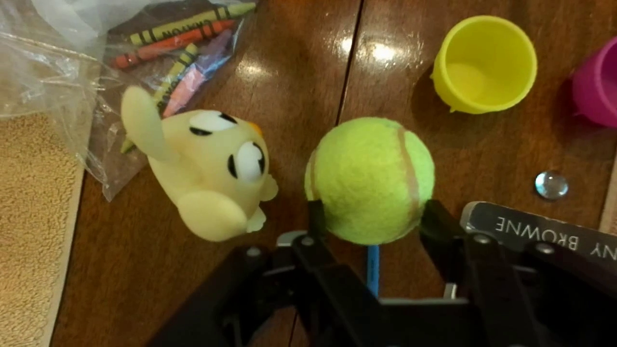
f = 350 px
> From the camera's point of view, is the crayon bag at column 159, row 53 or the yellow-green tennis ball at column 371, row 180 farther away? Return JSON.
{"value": "crayon bag"}
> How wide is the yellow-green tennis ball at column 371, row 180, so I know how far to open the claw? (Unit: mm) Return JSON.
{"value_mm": 55}
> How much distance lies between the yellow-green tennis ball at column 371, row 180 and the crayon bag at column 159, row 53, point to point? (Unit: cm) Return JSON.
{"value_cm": 17.1}
